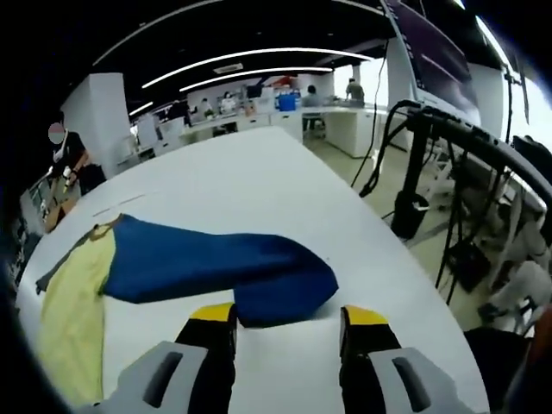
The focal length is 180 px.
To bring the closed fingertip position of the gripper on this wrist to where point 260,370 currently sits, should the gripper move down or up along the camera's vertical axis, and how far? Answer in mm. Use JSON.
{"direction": "down", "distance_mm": 40}

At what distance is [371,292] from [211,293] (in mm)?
132

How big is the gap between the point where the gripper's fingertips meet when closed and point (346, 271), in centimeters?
5.1

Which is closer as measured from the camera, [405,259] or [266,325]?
[266,325]

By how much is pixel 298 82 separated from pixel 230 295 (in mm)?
5600

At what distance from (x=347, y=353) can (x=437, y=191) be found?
238.9 cm

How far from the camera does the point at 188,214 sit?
0.264 metres

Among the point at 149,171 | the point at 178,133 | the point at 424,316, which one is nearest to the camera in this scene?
the point at 424,316

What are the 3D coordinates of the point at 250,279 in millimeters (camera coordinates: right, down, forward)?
(-29, 49, 150)

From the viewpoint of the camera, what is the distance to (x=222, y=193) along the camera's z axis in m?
0.304

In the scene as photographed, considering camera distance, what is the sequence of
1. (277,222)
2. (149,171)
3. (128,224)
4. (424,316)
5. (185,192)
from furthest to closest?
(149,171) > (185,192) > (128,224) > (277,222) > (424,316)

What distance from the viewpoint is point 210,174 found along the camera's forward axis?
391 millimetres

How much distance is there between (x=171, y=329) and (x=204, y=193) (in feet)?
0.841

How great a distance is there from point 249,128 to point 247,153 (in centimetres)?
182.7

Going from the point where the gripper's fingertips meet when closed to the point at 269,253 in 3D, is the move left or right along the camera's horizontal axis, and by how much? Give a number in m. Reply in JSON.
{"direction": "left", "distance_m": 0.026}

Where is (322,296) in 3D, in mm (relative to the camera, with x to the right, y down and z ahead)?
(28, 56, 127)

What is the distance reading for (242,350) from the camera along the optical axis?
98 mm

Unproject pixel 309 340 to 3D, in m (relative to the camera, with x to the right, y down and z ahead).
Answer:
(0.016, 0.078, 0.102)

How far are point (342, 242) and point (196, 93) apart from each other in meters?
6.149

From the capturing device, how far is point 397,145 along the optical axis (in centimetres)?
281.2

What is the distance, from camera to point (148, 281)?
0.145 m

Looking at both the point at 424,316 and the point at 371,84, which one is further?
the point at 371,84

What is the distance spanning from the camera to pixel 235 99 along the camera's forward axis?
420.5 centimetres

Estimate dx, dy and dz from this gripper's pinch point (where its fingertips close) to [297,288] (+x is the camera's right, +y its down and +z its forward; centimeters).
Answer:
(-0.1, -0.3, 0.8)

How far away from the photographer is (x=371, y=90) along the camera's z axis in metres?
3.049

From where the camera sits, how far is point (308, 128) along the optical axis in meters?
3.971

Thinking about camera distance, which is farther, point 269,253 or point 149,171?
point 149,171
